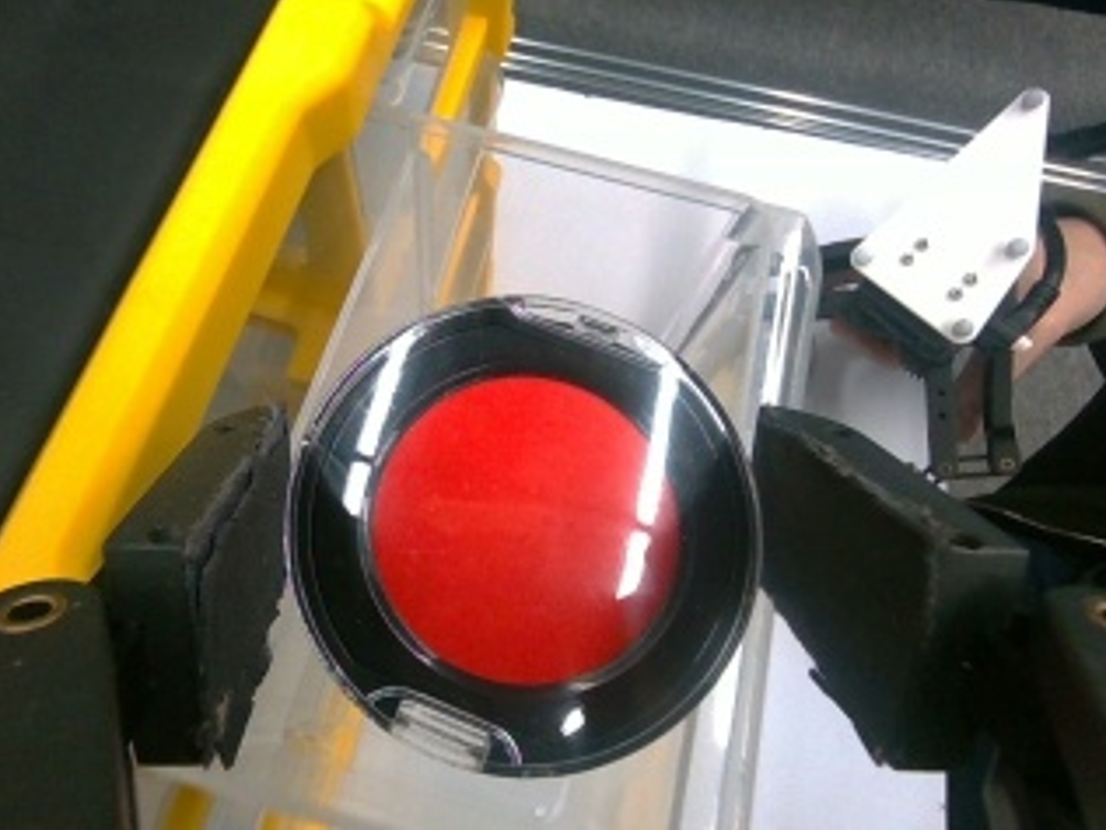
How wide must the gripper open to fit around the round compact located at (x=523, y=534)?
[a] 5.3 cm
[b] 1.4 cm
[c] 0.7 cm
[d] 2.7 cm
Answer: a
